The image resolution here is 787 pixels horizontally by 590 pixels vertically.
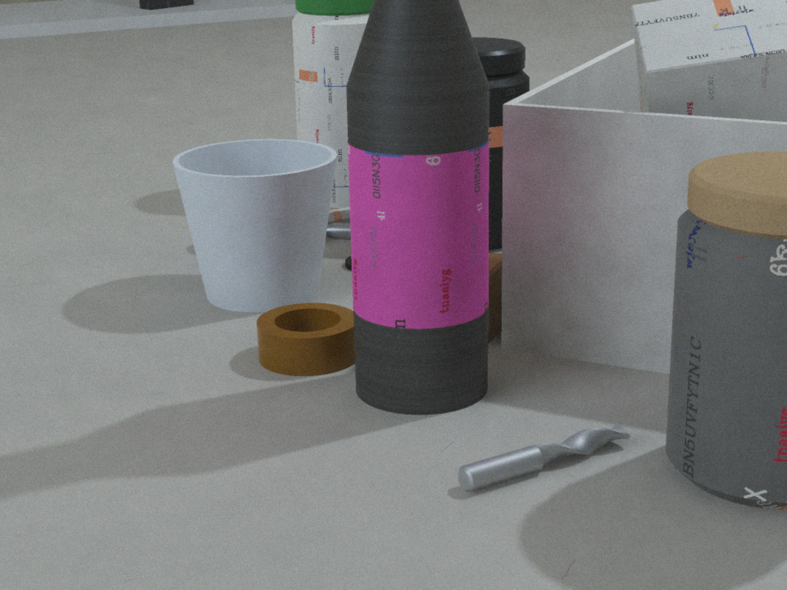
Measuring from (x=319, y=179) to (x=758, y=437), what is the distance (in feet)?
0.955

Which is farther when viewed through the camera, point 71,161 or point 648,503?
point 71,161

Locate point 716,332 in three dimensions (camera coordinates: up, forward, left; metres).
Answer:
(-0.013, 0.472, -0.115)

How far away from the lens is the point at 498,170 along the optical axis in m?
0.774

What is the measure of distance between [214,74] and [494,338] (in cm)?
82.1

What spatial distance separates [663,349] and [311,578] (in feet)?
0.758

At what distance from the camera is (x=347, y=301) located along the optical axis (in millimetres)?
715

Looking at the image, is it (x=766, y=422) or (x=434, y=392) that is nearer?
(x=766, y=422)

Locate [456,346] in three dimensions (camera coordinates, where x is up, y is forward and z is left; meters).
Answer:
(-0.022, 0.566, -0.027)

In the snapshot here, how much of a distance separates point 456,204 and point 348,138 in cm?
5.4

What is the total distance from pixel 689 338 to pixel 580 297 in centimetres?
13.5

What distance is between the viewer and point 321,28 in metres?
0.833

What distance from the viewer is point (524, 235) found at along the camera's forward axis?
621 mm

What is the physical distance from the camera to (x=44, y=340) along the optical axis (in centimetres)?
66.8

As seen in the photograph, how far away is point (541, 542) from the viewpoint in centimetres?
46.8

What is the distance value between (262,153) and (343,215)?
115 mm

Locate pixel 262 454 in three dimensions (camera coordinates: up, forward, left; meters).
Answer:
(-0.065, 0.540, 0.053)

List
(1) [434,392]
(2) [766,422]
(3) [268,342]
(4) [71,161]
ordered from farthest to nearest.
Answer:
(4) [71,161] → (3) [268,342] → (1) [434,392] → (2) [766,422]

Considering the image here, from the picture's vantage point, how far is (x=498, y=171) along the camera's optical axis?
0.775 meters

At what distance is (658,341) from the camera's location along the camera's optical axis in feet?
1.994

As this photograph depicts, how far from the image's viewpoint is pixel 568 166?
601 mm

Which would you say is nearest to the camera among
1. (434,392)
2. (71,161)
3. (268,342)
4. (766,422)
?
(766,422)

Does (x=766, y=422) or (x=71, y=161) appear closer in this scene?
(x=766, y=422)
